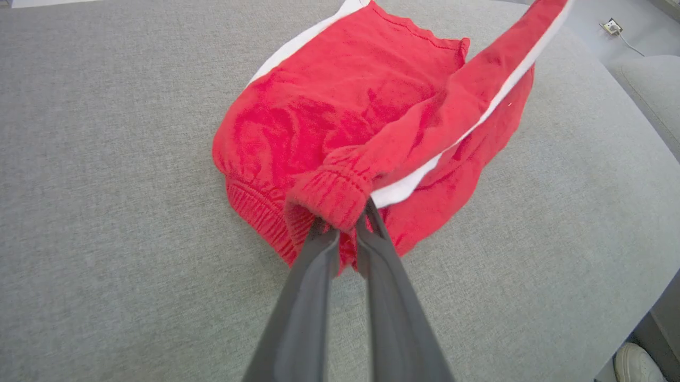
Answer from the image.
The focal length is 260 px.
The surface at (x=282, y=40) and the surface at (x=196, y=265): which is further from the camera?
The surface at (x=282, y=40)

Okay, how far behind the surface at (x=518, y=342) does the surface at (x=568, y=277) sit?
About 0.033 m

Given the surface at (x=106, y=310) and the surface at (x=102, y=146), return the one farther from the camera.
The surface at (x=102, y=146)

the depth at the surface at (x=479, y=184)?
About 0.231 m

